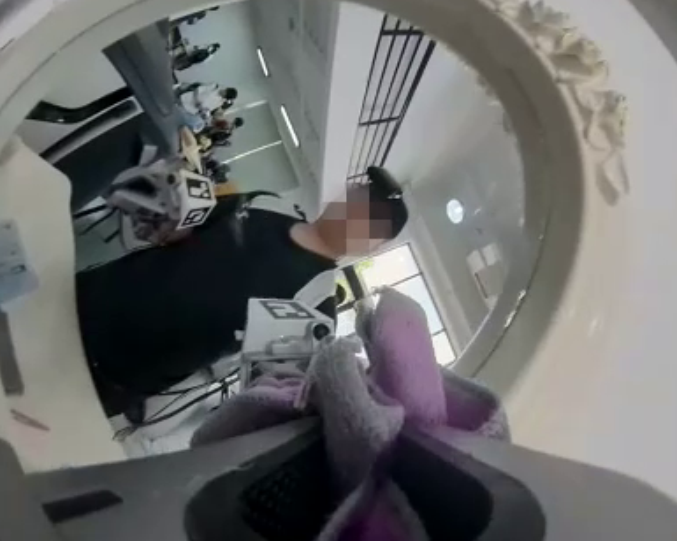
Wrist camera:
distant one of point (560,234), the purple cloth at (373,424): point (560,234)
